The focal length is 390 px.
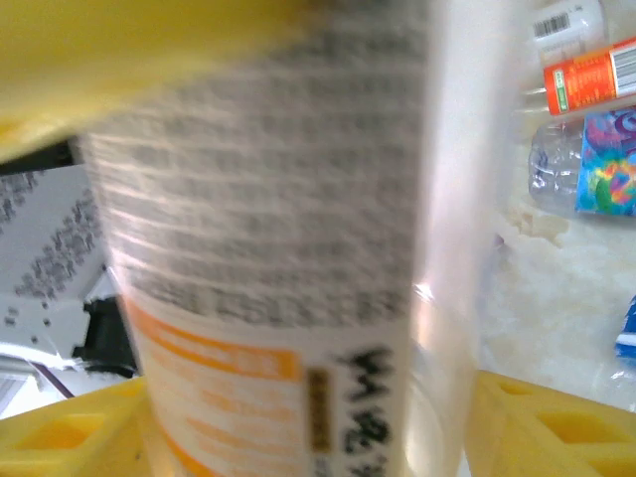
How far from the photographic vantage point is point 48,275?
682mm

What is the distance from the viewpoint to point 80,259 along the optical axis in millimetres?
709

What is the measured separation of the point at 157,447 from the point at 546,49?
43.0 centimetres

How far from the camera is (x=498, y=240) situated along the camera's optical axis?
1.202ft

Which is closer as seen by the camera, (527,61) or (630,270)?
(630,270)

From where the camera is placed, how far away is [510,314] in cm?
33.7

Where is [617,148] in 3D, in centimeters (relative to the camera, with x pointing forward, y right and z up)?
(29.8, 23.1, 7.3)

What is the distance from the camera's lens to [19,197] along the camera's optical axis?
602 millimetres

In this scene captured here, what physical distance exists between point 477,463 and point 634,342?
23.4 centimetres

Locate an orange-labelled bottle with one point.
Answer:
[267, 247]

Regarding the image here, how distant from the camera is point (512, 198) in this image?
1.232ft

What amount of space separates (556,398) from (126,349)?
44.8 centimetres

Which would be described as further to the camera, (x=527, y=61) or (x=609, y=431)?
(x=527, y=61)

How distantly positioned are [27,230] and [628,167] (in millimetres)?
784

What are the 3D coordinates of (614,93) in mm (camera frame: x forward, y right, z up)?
(316, 242, 122)

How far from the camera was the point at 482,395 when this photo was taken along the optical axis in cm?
8.0

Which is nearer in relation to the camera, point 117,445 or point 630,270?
point 117,445

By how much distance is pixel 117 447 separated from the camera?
65 millimetres
